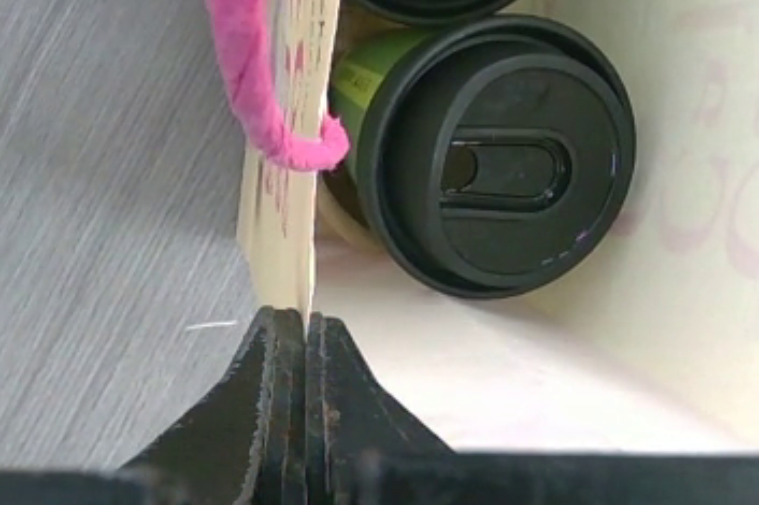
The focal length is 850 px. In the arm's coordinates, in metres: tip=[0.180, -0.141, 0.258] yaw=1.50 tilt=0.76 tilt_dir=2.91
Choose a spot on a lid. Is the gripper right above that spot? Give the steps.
Lid: pixel (506, 153)
Where the gripper would land: (221, 196)
Offset right in the image ≈ 0.072 m
Offset up in the image ≈ 0.026 m
Image right, in the arm's axes = (cos(yaw), sin(yaw)) = (cos(1.50), sin(1.50)) = (0.071, 0.997)
Image up, in the arm's axes = (-sin(yaw), cos(yaw)) = (-0.997, 0.071)
Move = offset right × image right + offset up × image up = 0.072 × (0.071, 0.997) + 0.026 × (-0.997, 0.071) = (-0.021, 0.074) m
Goal = tip + move = (0.180, -0.141) + (-0.021, 0.074) = (0.159, -0.067) m
Length of the move = √((-0.021)² + 0.074²) = 0.077 m
Lined up (within 0.02 m)? 0.077 ≥ 0.02, so no
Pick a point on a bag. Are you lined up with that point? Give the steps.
Bag: pixel (650, 349)
Where the gripper would land: (221, 196)
Offset right in the image ≈ 0.107 m
Offset up in the image ≈ -0.027 m
Image right, in the arm's axes = (cos(yaw), sin(yaw)) = (cos(1.50), sin(1.50)) = (0.071, 0.997)
Image up, in the arm's axes = (-sin(yaw), cos(yaw)) = (-0.997, 0.071)
Move = offset right × image right + offset up × image up = 0.107 × (0.071, 0.997) + (-0.027) × (-0.997, 0.071) = (0.035, 0.105) m
Goal = tip + move = (0.180, -0.141) + (0.035, 0.105) = (0.215, -0.036) m
Length of the move = √(0.035² + 0.105²) = 0.111 m
Lined up (within 0.02 m)? 0.111 ≥ 0.02, so no
